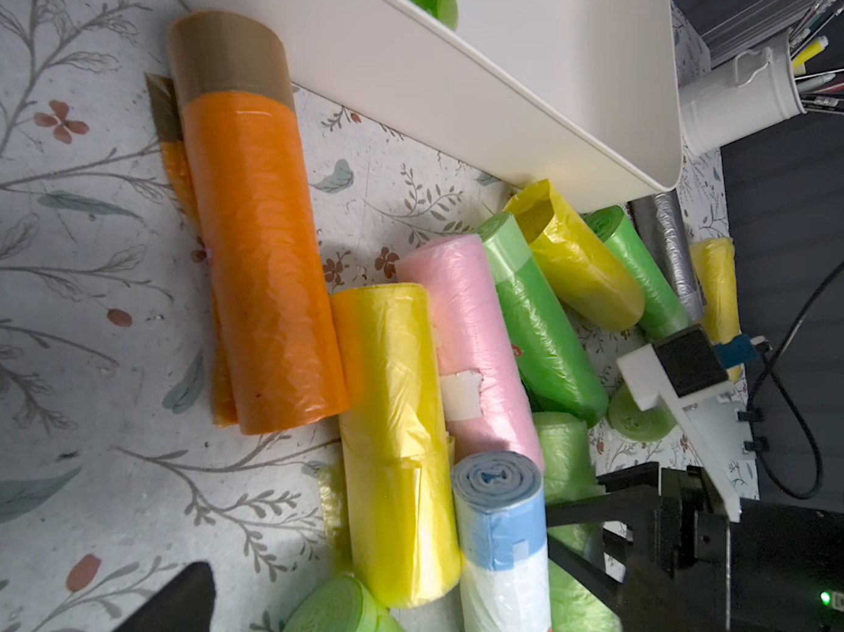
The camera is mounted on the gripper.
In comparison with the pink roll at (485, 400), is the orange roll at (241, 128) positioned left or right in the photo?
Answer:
left
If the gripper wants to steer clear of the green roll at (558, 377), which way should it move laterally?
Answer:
left
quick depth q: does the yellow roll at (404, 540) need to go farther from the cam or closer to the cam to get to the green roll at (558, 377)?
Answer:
farther
